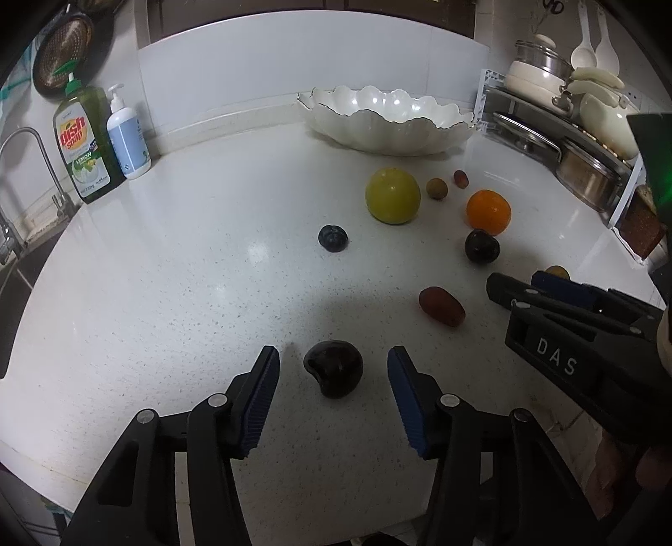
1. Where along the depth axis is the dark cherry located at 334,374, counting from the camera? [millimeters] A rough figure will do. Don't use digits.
One hundred fifteen millimetres
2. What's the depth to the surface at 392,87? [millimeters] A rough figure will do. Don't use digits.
Four hundred thirty millimetres
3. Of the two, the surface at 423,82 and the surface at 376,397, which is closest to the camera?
The surface at 376,397
